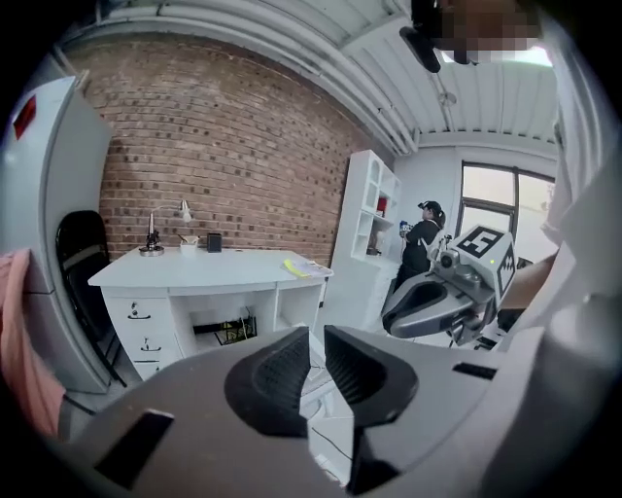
What's the depth of the desk at (205, 267) in this frame? (Unit: cm) No need to be exact.
Answer: 64 centimeters
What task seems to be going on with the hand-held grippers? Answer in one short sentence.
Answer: Someone seems to be using hand-held grippers in a room, but the exact task isn't clear.
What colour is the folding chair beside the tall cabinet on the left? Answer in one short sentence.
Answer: The folding chair is black.
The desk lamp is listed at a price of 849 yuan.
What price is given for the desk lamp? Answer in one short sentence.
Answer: The desk lamp is priced at 849 yuan.
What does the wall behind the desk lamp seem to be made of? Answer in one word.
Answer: Brick
